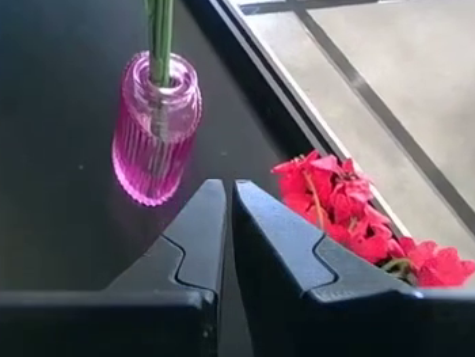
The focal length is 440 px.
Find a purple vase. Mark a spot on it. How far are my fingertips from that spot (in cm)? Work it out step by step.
Where the fingertips would meet: at (235, 202), depth ≈ 10.9 cm
Purple vase: at (159, 110), depth ≈ 21.5 cm
Ahead = object depth − fingertip depth = 21.5 − 10.9 = 10.6 cm
Right of the fingertips ≈ -2.7 cm
Down from the fingertips ≈ -2.6 cm
Total distance = √(ahead² + right² + down²) = √(10.6² + (-2.7)² + (-2.6)²) = 11.2 cm
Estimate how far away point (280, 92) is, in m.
0.340
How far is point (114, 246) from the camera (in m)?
0.254
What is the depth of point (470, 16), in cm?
220.6
